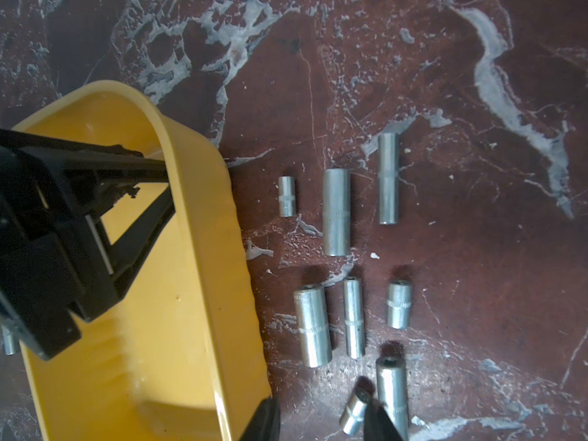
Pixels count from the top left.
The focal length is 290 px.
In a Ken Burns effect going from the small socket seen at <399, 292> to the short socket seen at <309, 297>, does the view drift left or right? left
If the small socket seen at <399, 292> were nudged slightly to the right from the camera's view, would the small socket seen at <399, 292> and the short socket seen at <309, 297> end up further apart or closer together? further apart
